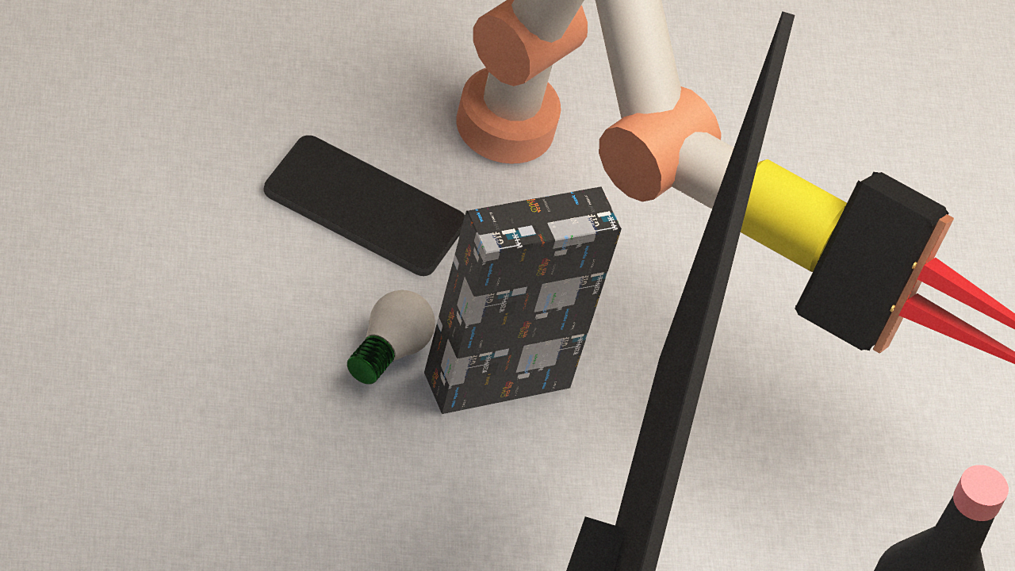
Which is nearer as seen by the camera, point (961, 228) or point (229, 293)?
point (229, 293)

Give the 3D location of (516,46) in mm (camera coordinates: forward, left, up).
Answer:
(2342, -7, 176)

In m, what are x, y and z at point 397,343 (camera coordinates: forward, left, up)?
(2.269, 0.078, -0.042)

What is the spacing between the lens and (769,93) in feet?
6.117

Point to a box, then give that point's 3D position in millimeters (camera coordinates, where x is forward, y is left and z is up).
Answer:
[520,298], at (2196, -9, -9)

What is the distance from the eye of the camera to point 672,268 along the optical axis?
240.3 centimetres

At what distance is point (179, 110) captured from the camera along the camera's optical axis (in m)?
2.414

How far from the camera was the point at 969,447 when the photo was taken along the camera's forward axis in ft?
7.697

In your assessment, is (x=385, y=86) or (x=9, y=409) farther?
(x=385, y=86)

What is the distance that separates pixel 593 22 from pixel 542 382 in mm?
381

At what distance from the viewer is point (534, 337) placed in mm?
2242

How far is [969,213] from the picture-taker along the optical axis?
2.491m

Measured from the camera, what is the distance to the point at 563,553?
87.52 inches

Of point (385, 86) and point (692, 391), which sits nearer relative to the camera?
point (692, 391)

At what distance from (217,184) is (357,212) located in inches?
4.20

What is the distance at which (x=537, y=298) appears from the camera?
2.203 metres

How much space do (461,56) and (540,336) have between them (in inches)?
13.38

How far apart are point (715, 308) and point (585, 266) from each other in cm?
44.3

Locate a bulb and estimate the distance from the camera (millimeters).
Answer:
[392, 334], 2268 millimeters
